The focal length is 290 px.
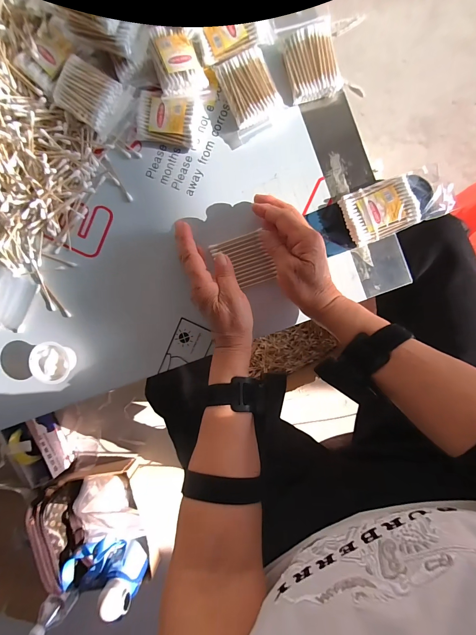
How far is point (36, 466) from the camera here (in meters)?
0.82

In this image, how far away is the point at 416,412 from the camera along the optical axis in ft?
0.88

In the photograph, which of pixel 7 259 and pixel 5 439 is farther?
pixel 5 439

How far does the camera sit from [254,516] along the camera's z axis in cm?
27.3

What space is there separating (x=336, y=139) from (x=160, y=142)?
0.22 m

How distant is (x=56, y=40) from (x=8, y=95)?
0.285ft

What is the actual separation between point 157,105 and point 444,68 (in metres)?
0.84

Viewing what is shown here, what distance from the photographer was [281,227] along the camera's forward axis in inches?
12.22

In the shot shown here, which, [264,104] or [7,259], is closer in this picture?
[264,104]

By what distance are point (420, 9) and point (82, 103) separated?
97.6cm

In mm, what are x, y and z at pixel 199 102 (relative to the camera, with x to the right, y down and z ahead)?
(-47, -267, 365)

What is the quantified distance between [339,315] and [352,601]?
0.21m

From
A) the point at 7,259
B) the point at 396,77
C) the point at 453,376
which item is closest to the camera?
the point at 453,376

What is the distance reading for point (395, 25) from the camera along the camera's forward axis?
30.90 inches

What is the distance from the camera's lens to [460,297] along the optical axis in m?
0.34

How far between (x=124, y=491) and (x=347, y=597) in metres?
0.84

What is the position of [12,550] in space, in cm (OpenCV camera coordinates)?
(-74.6, 77.0, 97.0)

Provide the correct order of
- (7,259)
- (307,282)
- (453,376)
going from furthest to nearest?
(7,259) > (307,282) > (453,376)

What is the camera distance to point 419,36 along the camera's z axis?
0.77 metres

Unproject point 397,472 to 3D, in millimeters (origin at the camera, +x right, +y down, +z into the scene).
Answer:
(187, 182, 345)

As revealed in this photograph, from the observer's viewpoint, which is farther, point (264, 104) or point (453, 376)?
point (264, 104)

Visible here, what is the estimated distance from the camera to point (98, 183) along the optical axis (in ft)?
1.25

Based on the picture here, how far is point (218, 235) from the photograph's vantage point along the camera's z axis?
37.8cm
